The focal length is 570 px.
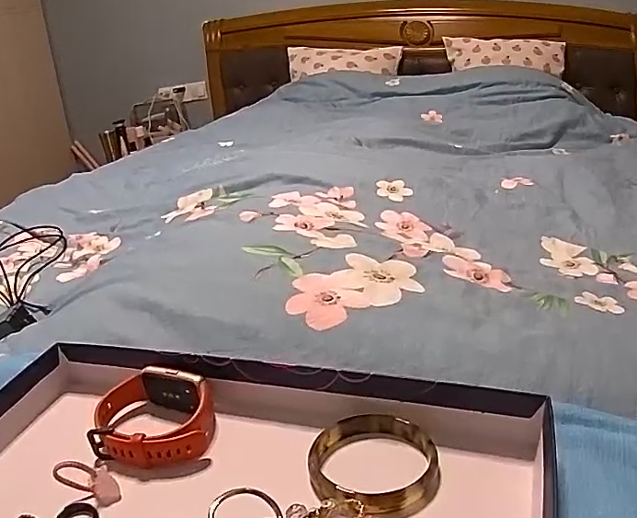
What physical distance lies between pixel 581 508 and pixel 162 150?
150.5 centimetres

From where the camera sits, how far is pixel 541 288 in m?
0.614

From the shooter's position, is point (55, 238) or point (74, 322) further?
point (55, 238)

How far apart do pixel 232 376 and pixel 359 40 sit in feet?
6.710

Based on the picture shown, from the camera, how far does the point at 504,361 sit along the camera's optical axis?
45.0 centimetres

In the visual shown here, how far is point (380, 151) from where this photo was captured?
45.44 inches

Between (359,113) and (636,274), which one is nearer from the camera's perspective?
(636,274)

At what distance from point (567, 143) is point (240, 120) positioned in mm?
982

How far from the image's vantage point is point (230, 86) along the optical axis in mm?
2354

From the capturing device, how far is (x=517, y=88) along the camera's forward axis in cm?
170.5

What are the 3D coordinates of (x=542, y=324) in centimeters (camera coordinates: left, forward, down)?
(-21.6, 51.3, 5.2)

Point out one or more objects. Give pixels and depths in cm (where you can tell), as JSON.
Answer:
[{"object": "pink charm", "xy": [90, 479], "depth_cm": 24.5}, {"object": "silver ring", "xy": [244, 497]}]

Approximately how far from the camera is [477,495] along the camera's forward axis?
0.232 meters

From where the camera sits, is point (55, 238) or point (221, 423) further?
point (55, 238)

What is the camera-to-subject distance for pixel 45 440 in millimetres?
287

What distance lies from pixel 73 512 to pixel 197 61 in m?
2.505

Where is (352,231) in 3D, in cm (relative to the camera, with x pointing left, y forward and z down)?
(-4.2, 69.9, -3.5)

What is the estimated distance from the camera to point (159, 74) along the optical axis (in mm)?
2549
